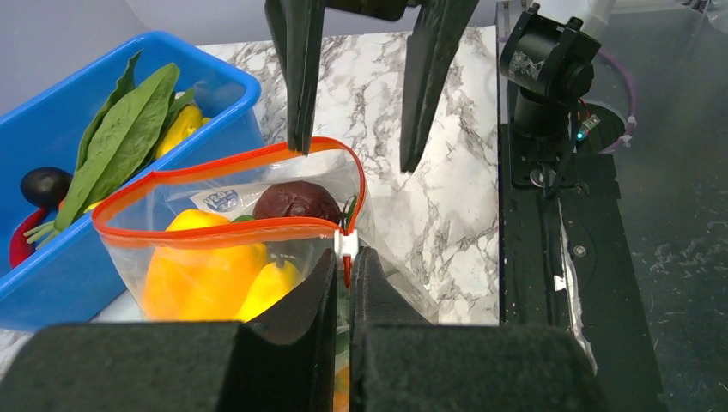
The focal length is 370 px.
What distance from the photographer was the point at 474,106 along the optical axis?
531 millimetres

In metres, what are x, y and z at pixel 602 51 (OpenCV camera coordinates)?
(0.348, -0.236, 0.546)

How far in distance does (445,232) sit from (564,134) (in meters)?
0.20

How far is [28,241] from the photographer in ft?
1.57

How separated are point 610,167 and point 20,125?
2.511 feet

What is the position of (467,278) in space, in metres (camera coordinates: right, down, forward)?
(0.104, 0.071, 0.387)

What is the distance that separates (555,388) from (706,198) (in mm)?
497

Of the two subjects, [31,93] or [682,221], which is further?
[31,93]

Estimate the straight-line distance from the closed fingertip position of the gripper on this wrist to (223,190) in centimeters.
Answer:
13.5

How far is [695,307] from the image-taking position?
1.090ft

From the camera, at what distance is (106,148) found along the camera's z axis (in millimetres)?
471

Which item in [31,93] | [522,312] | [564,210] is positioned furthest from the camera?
[31,93]

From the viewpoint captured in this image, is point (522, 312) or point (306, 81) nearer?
point (306, 81)

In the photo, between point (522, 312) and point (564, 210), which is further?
point (564, 210)

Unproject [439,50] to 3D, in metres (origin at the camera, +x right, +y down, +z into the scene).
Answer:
(0.023, -0.053, 0.121)

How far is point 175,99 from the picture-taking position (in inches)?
21.93

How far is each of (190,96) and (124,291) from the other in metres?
0.30

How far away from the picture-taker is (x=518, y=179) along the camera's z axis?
1.436 ft

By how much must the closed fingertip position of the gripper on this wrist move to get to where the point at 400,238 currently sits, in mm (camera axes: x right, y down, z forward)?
(45, 13, 280)

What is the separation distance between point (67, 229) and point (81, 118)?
0.29m

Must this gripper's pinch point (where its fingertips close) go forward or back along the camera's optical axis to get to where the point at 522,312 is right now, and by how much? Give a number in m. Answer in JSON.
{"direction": "forward", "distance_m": 0.209}

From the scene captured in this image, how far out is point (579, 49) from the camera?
1.170 ft

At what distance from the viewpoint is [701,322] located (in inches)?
12.80

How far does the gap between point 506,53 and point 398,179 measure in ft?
0.62

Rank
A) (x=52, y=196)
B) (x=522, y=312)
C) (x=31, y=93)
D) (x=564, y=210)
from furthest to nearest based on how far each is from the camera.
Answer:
(x=31, y=93) > (x=52, y=196) > (x=564, y=210) > (x=522, y=312)

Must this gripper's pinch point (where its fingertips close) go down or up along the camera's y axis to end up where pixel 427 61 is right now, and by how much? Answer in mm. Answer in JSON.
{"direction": "up", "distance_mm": 68}

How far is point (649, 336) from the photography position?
1.065 feet
